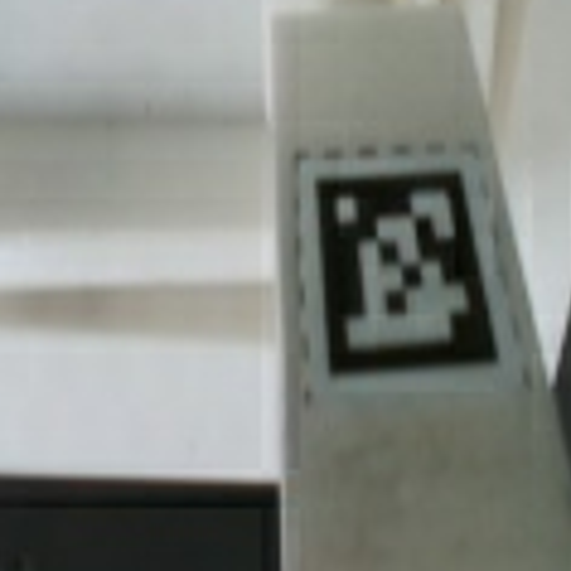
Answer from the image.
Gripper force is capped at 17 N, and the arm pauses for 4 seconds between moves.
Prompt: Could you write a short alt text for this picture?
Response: A blurry close-up of a pale post with a black-and-white square-patterned marker stuck on it.

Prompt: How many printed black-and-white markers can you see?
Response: There is one printed marker.

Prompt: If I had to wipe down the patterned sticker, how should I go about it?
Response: Wipe gently, without peeling its edges.

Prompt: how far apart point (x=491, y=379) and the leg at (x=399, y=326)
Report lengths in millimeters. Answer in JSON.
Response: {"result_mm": 11}

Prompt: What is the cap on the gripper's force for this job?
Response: The gripper force is capped at 17 N.

